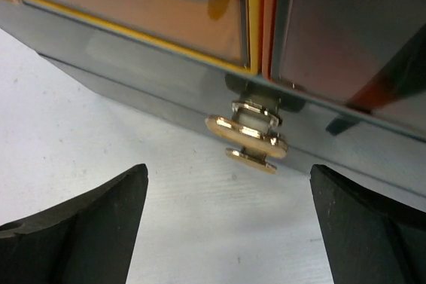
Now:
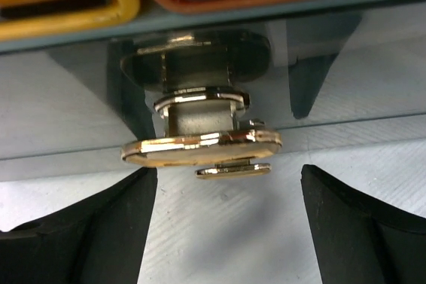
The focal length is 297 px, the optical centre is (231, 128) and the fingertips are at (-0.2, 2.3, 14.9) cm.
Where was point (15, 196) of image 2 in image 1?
[95, 105]
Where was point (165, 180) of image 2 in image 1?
[201, 145]
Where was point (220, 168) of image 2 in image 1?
[243, 153]
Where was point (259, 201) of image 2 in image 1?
[257, 191]
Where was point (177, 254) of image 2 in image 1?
[183, 199]
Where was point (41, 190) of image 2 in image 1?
[112, 110]
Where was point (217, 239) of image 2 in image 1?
[215, 202]
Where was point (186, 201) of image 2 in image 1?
[206, 166]
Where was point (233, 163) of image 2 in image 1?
[254, 153]
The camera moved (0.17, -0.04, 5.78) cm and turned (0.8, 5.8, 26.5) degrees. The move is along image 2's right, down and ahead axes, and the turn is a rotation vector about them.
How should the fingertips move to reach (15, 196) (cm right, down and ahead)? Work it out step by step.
In image 1: (95, 105)
Lens distortion: small
Corrected for the turn = (95, 105) rotated by (-0.8, -5.8, -26.5) degrees = (63, 181)
Parallax in x = 63 - 15 = 48 px
Pixels from centre = 63 - 231 = -168 px
Depth = (focal length · move right - pixels from centre · move ahead) / parallax = (297 · 0.17 - (-168) · 5.78) / 48 = (50.49 - (-971.04)) / 48 = 1021.53 / 48 = 21.3 cm
Right of the camera ≈ -15.7 cm
Down from the camera ≈ 5.0 cm
Offset = (right, down, depth) - fingertips = (-15.7, 5.0, 21.3) - (-0.2, 2.3, 14.9) = (-15.5, 2.7, 6.4) cm
Between the fingers? no
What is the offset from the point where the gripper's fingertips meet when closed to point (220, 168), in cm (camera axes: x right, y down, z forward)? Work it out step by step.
In image 1: (243, 153)
Lens distortion: small
Corrected for the turn = (243, 153) rotated by (-0.8, -5.8, -26.5) degrees = (225, 156)
Parallax in y = 156 - 168 = -12 px
Pixels from centre = 156 - 128 = 28 px
Depth = (focal length · move down - pixels from centre · move ahead) / parallax = (297 · (-0.04) - 28 · 5.78) / (-12) = (-11.88 - 161.84) / (-12) = -173.72 / (-12) = 14.5 cm
Right of the camera = (x - centre x) · depth / focal length = (220 - 231) · 14.5 / 297 = -0.5 cm
Down from the camera = (y - centre y) · depth / focal length = (168 - 128) · 14.5 / 297 = 2.0 cm
Offset = (right, down, depth) - fingertips = (-0.5, 2.0, 14.5) - (-0.2, 2.3, 14.9) = (-0.3, -0.3, -0.4) cm
Between the fingers? yes
